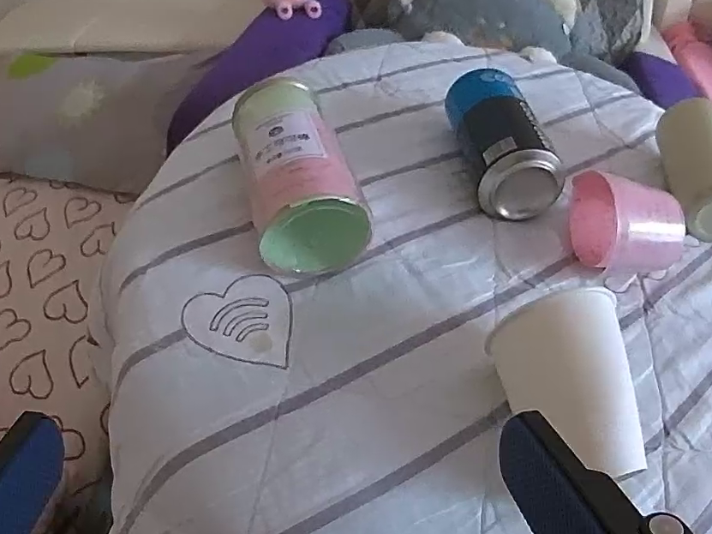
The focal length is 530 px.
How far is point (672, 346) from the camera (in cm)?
25.7
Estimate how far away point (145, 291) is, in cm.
31.4
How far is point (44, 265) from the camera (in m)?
0.919
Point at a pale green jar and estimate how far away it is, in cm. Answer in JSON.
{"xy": [702, 168], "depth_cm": 29.7}
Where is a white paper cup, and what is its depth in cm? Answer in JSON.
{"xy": [573, 369], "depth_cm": 20.0}
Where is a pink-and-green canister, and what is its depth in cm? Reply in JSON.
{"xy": [299, 177], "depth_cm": 28.3}
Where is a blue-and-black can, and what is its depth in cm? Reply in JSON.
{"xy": [505, 147], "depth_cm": 31.0}
